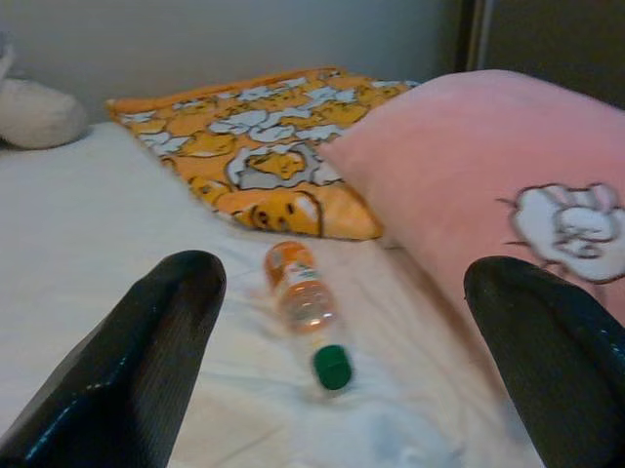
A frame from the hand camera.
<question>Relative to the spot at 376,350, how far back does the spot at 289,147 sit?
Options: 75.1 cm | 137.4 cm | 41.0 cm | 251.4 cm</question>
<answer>41.0 cm</answer>
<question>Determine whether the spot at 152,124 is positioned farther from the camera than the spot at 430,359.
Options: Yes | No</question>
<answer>Yes</answer>
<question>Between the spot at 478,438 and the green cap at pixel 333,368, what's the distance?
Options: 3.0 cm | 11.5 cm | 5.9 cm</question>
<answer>11.5 cm</answer>
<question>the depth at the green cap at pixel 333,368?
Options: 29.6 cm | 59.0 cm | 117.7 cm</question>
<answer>29.6 cm</answer>
